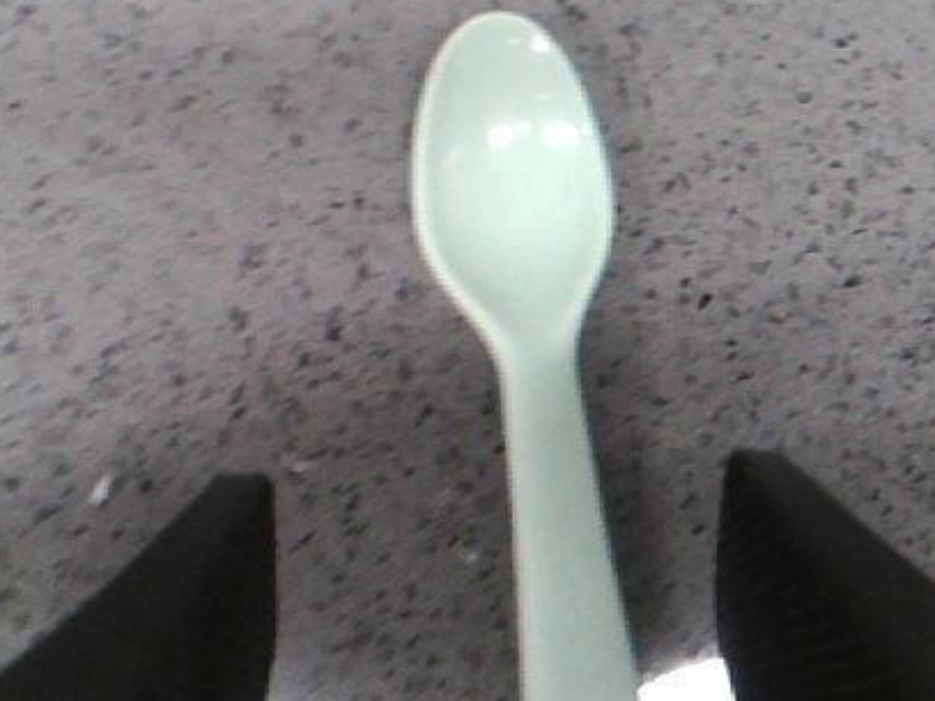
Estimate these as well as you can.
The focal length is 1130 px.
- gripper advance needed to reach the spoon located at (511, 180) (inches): 2.7
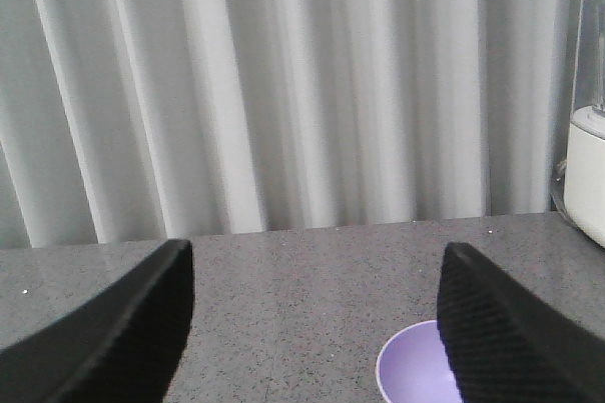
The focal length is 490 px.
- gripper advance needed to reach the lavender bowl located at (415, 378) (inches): 9.8
